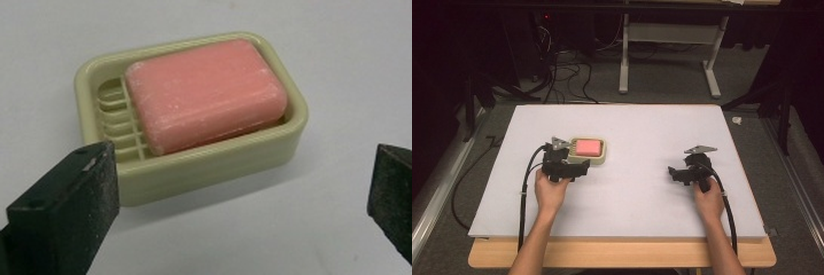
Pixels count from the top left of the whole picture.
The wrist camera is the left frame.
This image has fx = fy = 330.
### Please, the length of the pink soap bar near (207, 96)?
75 mm.

### From this photo, how wide is the pink soap bar near (207, 96)?
53 mm.

### Determine the physical width of the cream soap dish near (280, 138).
121 mm.

### How far is the cream soap dish near (280, 138) from where the picture was taken?
174 mm.

### Please estimate how far the pink soap bar near (207, 96) lies from the cream soap dish near (280, 138).
44 mm.

